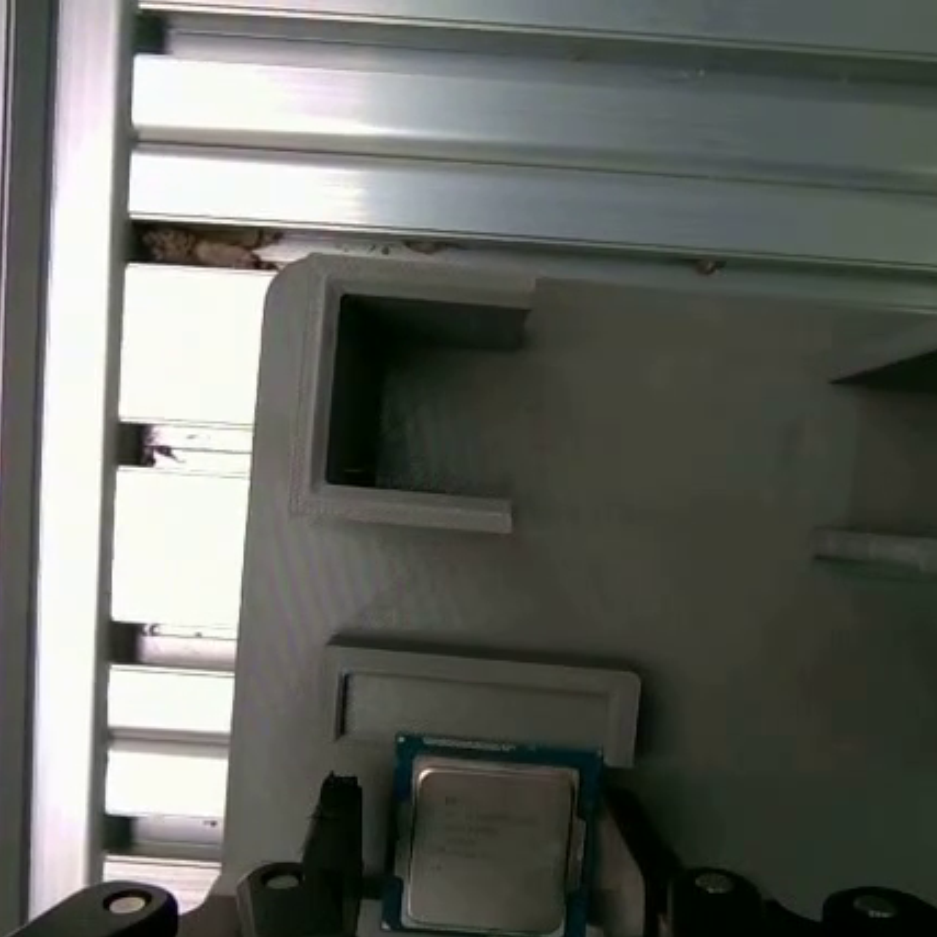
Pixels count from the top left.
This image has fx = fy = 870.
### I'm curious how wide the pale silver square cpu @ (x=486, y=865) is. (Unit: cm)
3.1cm.

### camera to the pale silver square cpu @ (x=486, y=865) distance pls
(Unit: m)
0.155m.

